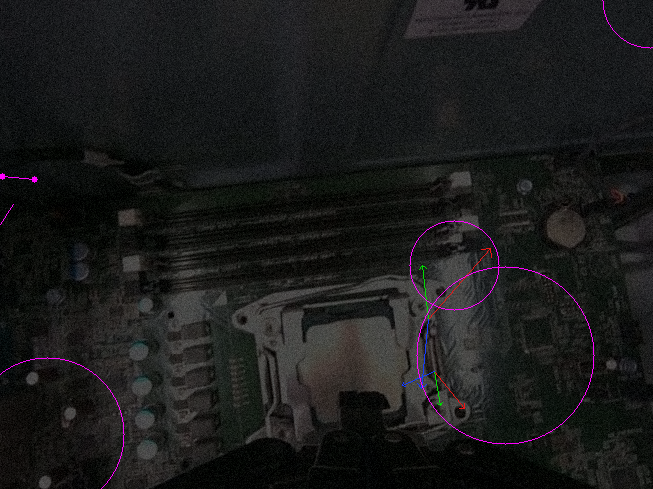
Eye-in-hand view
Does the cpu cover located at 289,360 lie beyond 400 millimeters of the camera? No.
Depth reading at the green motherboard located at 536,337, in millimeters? 198 millimeters.
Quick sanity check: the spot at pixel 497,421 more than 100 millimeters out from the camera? Yes.
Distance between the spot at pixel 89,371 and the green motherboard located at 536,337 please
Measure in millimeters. 208 millimeters.
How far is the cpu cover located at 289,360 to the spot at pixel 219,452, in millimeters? 51 millimeters.
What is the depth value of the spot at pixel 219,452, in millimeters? 180 millimeters.
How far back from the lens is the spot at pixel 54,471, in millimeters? 169 millimeters.
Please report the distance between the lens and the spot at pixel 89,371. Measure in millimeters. 181 millimeters.
